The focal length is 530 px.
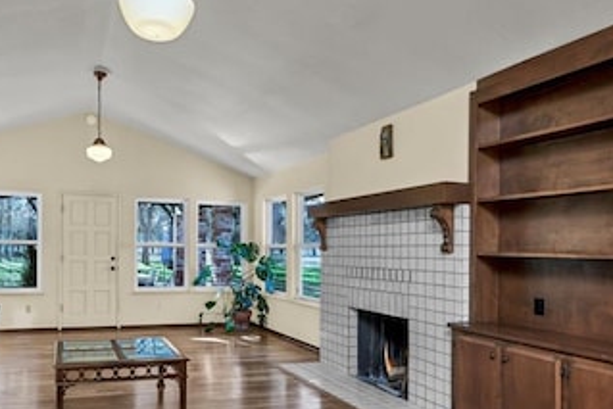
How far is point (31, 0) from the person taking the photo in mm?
3634

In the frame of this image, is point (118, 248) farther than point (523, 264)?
Yes

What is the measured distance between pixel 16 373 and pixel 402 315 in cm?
364

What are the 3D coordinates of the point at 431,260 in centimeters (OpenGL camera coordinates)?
(91, -45, -427)

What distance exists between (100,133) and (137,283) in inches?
90.9

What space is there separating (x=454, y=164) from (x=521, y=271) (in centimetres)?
89

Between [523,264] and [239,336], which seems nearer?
[523,264]

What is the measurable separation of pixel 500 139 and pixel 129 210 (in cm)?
555

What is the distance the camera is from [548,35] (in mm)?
3412

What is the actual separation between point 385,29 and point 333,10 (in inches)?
14.2

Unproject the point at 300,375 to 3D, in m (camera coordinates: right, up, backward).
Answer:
(-0.08, -1.66, -5.06)

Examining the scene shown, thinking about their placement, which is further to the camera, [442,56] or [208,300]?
[208,300]

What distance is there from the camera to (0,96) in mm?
5477

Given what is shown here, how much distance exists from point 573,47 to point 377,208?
70.5 inches

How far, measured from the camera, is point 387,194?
455 cm

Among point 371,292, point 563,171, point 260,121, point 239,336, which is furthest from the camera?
point 239,336

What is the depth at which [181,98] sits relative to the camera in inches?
232

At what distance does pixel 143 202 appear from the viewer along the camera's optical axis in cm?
791

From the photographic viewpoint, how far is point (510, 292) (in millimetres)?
4010

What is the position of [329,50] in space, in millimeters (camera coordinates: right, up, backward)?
(126, 1110, -4099)

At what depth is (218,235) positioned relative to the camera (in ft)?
27.4

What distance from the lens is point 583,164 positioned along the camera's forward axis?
3584 millimetres

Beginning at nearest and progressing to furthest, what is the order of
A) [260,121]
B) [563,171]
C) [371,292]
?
[563,171] → [371,292] → [260,121]
